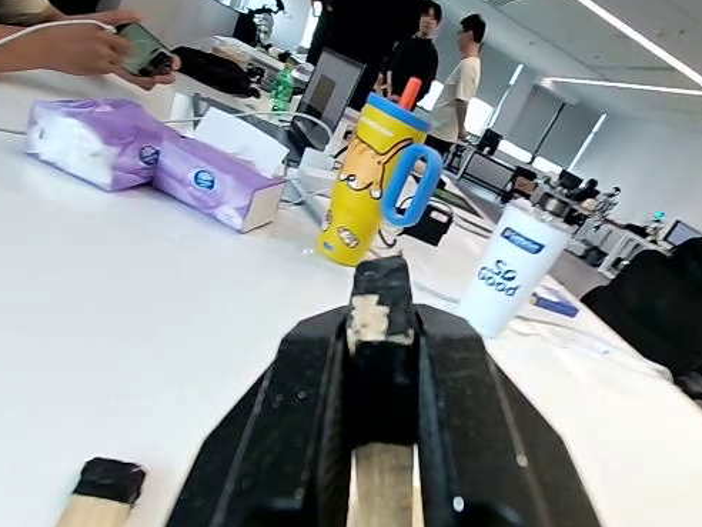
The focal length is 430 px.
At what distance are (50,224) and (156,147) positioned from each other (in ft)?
0.562

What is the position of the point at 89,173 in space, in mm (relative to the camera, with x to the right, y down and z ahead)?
(-271, -92, 474)

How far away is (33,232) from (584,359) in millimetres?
677

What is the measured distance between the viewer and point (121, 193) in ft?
1.605

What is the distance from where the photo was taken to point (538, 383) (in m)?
0.487

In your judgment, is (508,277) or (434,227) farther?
(434,227)

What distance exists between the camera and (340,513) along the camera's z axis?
0.062m

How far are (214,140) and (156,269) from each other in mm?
225

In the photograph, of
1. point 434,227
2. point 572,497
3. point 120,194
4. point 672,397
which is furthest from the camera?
point 434,227

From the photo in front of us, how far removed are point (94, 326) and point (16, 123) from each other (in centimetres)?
38.3

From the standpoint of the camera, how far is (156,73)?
769 mm

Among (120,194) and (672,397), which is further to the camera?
(672,397)

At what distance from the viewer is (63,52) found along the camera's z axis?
0.652 metres

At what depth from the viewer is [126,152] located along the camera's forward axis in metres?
0.486

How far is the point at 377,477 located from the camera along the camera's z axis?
8.2cm

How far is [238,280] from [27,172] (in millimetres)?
228

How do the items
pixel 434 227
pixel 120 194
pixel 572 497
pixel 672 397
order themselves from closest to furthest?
pixel 572 497 → pixel 120 194 → pixel 672 397 → pixel 434 227

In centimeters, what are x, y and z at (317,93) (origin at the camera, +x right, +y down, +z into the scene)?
(-7.8, -40.2, 105.7)

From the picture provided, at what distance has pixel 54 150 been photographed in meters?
0.470

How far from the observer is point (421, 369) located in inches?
2.84

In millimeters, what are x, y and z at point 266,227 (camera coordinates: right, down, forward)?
(-110, -46, 575)

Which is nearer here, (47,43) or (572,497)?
(572,497)
